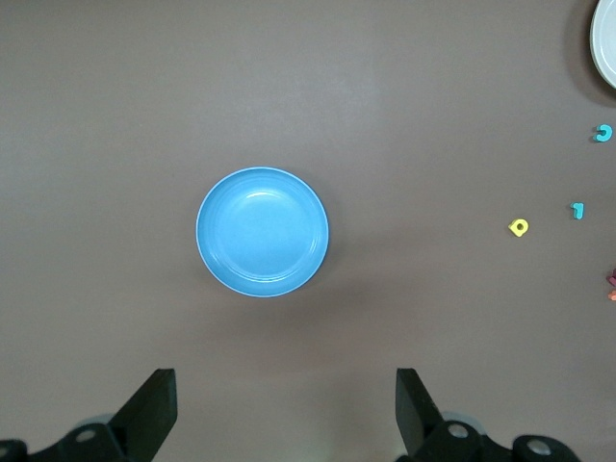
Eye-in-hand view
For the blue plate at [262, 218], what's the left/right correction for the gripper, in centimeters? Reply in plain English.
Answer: The lateral offset of the blue plate at [262, 218] from the gripper fingertips is 6.5 cm left.
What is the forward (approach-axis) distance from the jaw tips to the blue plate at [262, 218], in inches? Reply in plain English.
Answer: The approach-axis offset between the TCP and the blue plate at [262, 218] is 16.4 in.
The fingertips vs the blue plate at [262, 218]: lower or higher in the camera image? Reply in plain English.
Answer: The fingertips are lower in the camera image.
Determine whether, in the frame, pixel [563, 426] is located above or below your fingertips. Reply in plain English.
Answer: In the frame, pixel [563, 426] is below the fingertips.
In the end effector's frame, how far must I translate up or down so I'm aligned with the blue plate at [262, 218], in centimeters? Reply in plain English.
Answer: In the gripper's own frame, the vertical correction needed to align with the blue plate at [262, 218] is 5.1 cm up.
